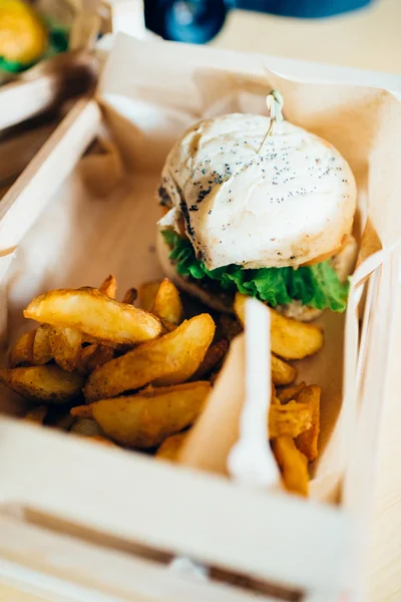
Operator: Not the pixel distance, the real one: how far is the wooden skewer at column 274, row 113 from the bottom bun at column 217, row 297, in cm?
Robot: 10.3 cm
Operator: Not the pixel distance, the real one: how far is the potato wedge at column 94, row 316 from the burger at column 258, row 216, in cm?
Robot: 9.9 cm
Operator: Not the pixel distance, the real one: how far is the green lettuce leaf at column 266, row 280 from the spot at pixel column 21, row 40, in cm?
Robot: 25.3 cm
Operator: Not the pixel distance, the real one: how far is the spot at pixel column 178, row 369 from the spot at pixel column 152, row 508, in cm?
Robot: 8.5 cm
Operator: How far from the camera would you say the potato wedge at column 94, row 316 is, in cm?
Robot: 37.2 cm
Operator: How far off is the bottom bun from whoever took this picture, in cm?
Robot: 44.2 cm
